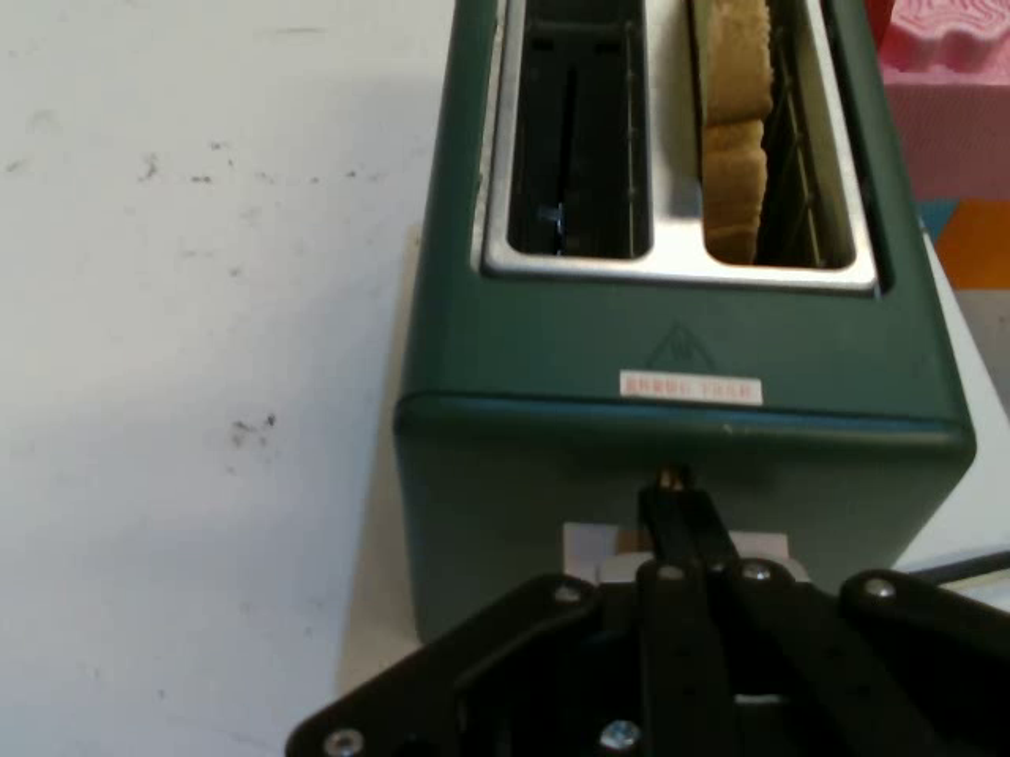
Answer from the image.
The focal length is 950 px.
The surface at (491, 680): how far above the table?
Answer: around 219 millimetres
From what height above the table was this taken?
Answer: around 341 millimetres
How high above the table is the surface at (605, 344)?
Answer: around 170 millimetres
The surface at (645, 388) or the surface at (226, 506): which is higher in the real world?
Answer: the surface at (645, 388)
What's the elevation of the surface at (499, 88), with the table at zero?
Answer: around 164 millimetres
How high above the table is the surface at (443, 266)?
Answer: around 170 millimetres
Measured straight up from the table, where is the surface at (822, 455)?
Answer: around 163 millimetres
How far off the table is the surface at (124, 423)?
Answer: around 0 millimetres
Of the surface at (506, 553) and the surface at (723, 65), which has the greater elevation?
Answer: the surface at (723, 65)
